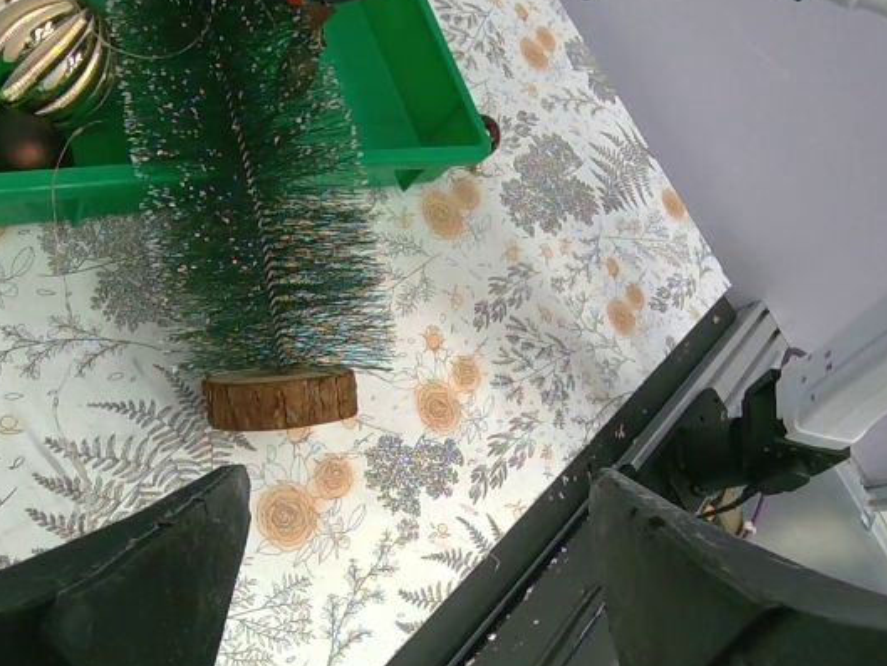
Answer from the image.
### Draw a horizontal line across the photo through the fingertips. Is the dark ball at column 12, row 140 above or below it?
Above

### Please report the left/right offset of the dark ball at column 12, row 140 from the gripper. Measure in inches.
Left by 8.3 in

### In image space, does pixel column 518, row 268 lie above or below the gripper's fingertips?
Above

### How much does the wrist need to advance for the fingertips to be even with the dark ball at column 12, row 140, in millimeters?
About 233 mm

